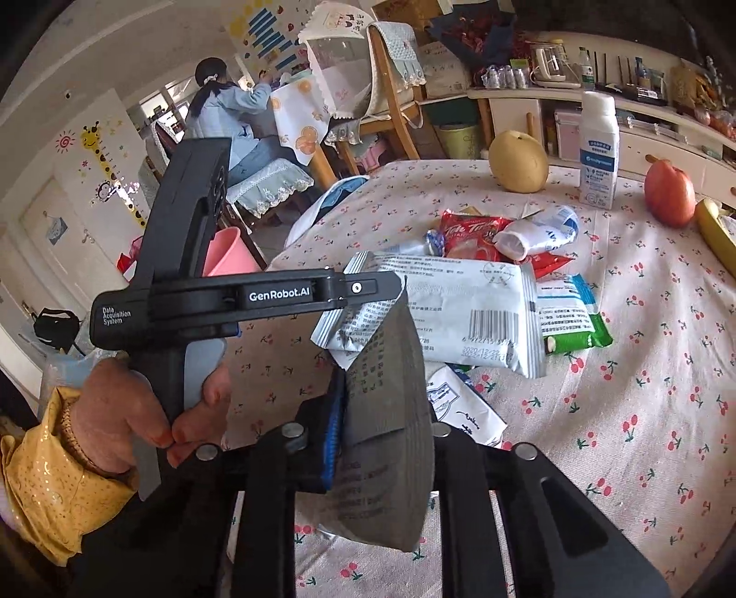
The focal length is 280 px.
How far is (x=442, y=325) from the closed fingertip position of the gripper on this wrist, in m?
0.058

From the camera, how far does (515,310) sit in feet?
0.522

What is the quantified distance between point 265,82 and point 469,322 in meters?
1.546

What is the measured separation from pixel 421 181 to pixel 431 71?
50.56 inches

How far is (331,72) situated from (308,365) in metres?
1.401

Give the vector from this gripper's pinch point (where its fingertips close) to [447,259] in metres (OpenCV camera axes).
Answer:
(0.054, -0.069, 0.068)

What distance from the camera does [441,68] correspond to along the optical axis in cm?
106.4

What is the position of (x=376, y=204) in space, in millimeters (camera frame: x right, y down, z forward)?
(10, -150, 404)

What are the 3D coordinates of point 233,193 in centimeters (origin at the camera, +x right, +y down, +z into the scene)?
(-64.1, -52.0, 114.8)

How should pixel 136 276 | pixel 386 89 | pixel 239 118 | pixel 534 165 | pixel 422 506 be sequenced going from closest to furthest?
pixel 422 506
pixel 136 276
pixel 534 165
pixel 386 89
pixel 239 118

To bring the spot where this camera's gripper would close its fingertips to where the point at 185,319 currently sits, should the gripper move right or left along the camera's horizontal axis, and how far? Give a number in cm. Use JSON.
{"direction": "left", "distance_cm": 7.4}

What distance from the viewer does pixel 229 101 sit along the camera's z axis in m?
0.945

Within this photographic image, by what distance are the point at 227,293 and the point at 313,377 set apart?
143mm

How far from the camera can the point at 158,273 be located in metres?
0.102

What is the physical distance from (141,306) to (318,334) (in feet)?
0.366

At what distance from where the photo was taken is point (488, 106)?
39.57 inches

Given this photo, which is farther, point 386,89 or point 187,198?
point 386,89

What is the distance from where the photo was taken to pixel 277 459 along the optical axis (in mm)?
65

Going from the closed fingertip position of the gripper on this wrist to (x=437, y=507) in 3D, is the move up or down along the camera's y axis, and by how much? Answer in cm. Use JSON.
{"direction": "down", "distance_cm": 7.9}

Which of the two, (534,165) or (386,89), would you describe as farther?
(386,89)

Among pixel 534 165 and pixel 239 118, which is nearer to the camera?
pixel 534 165

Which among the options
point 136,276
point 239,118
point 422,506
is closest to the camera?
point 422,506

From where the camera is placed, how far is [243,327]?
1.032ft

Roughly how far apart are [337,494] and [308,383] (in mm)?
149

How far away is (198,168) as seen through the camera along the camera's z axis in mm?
112

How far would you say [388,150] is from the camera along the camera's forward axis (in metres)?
1.799

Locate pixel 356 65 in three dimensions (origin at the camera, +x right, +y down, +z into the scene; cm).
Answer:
(-6.4, -114.7, 99.5)
